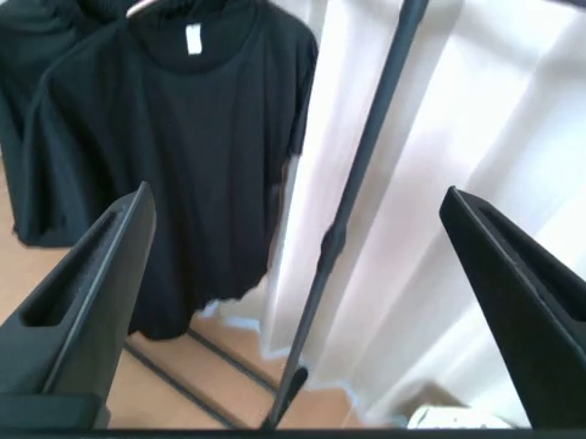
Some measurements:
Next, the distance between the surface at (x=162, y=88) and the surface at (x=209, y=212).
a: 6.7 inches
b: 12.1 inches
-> b
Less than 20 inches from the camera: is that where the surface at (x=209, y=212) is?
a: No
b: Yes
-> a
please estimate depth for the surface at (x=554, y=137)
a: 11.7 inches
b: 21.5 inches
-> b
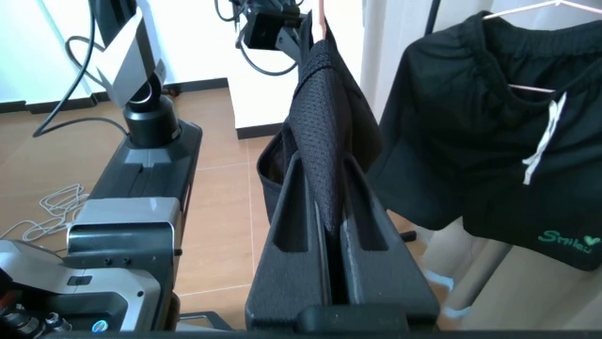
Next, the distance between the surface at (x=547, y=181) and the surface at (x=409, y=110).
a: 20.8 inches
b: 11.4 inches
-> b
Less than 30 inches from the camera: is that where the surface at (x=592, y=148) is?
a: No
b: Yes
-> b
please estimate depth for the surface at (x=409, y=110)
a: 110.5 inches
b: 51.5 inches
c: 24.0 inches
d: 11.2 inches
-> c
